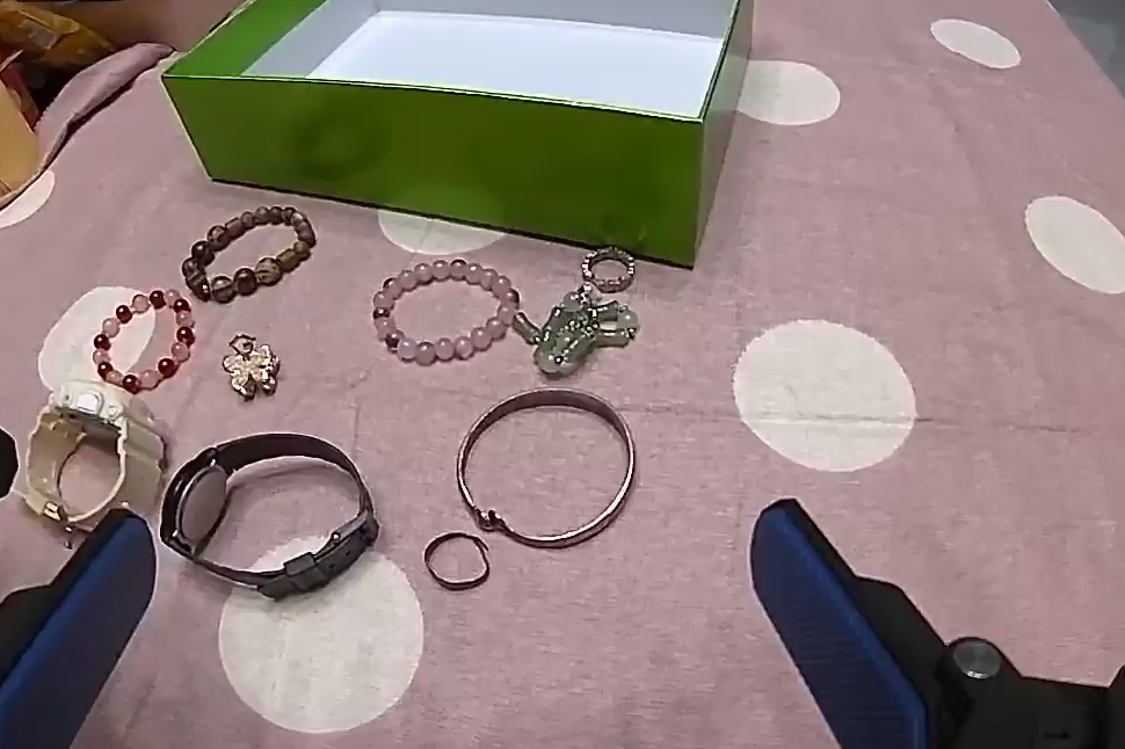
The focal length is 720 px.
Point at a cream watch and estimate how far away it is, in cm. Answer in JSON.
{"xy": [89, 409], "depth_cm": 24.4}
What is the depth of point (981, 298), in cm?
24.8
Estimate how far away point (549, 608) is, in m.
0.208
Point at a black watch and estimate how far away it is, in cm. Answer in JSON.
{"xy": [191, 514], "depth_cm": 22.8}
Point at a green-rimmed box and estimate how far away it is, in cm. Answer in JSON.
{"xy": [501, 27], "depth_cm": 45.0}
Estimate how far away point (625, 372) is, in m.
0.262
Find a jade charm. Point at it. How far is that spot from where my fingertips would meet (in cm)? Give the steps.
Where the fingertips would meet: pixel (462, 503), depth ~ 12.9 cm
Jade charm: pixel (585, 325), depth ~ 26.9 cm
Forward = object depth - fingertip depth = 26.9 - 12.9 = 14.0 cm
Right of the fingertips ~ 4.8 cm
Down from the fingertips ~ -2.9 cm
Total distance = sqrt(forward**2 + right**2 + down**2) = sqrt(14.0**2 + 4.8**2 + (-2.9)**2) = 15.1 cm
